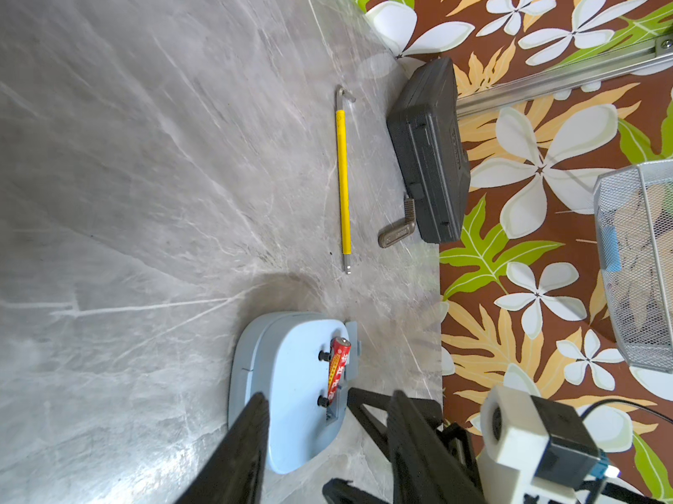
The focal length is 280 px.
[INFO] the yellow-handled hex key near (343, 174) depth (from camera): 29.5 cm
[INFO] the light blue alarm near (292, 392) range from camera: 17.8 cm
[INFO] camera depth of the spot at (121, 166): 13.7 cm
